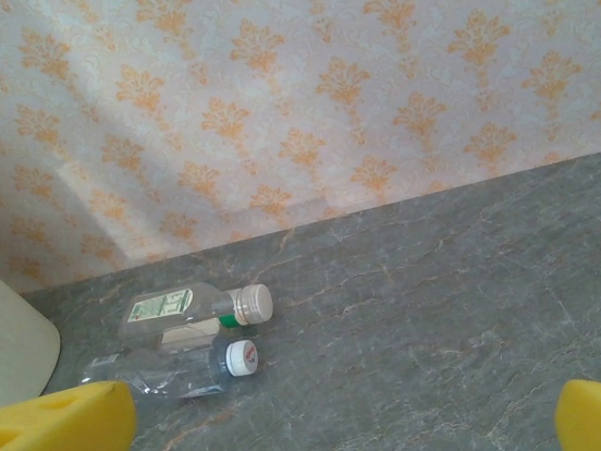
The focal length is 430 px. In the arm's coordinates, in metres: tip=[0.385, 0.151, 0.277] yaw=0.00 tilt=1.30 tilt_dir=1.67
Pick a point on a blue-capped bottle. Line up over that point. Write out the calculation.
Blue-capped bottle: pixel (175, 369)
Where the gripper would land: below the image
Offset right in the image ≈ -0.241 m
Offset up in the image ≈ 0.169 m
Image right, in the arm's axes = (cos(yaw), sin(yaw)) = (cos(0.00), sin(0.00)) = (1.000, 0.000)
Image up, in the arm's axes = (-sin(yaw), cos(yaw)) = (0.000, 1.000)
Move = offset right × image right + offset up × image up = -0.241 × (1.000, 0.000) + 0.169 × (0.000, 1.000) = (-0.241, 0.169) m
Target = tip + move = (0.385, 0.151) + (-0.241, 0.169) = (0.144, 0.320) m
Distance to move = √((-0.241)² + 0.169²) = 0.294 m
Lined up already (within 0.02 m)? 0.294 ≥ 0.02, so no
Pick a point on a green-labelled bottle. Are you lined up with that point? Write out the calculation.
Green-labelled bottle: pixel (197, 306)
Where the gripper would land: below the image
Offset right in the image ≈ -0.230 m
Offset up in the image ≈ 0.236 m
Image right, in the arm's axes = (cos(yaw), sin(yaw)) = (cos(0.00), sin(0.00)) = (1.000, 0.000)
Image up, in the arm's axes = (-sin(yaw), cos(yaw)) = (0.000, 1.000)
Move = offset right × image right + offset up × image up = -0.230 × (1.000, 0.000) + 0.236 × (0.000, 1.000) = (-0.230, 0.236) m
Target = tip + move = (0.385, 0.151) + (-0.230, 0.236) = (0.155, 0.387) m
Distance to move = √((-0.230)² + 0.236²) = 0.330 m
Lined up (within 0.02 m)? 0.330 ≥ 0.02, so no
